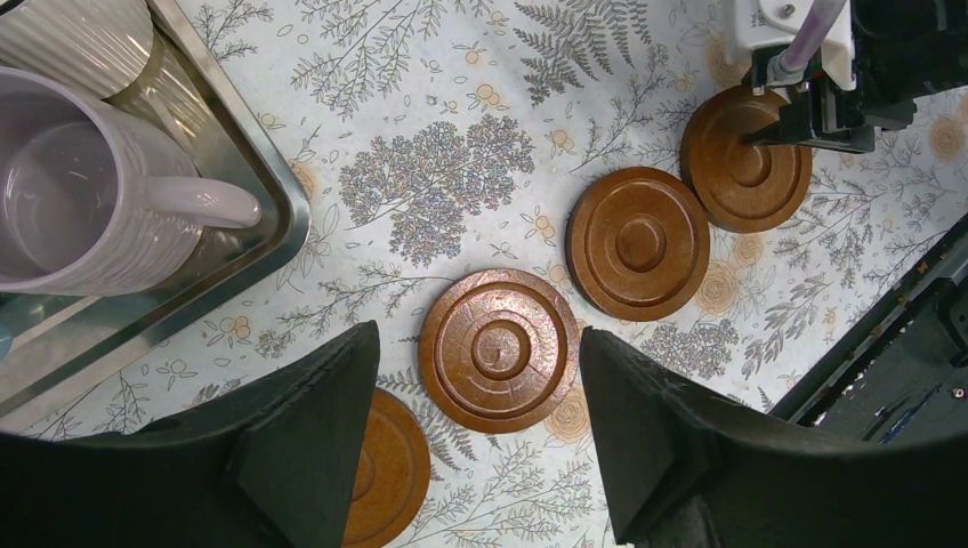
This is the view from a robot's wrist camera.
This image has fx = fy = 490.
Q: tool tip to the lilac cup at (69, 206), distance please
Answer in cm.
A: 26.9
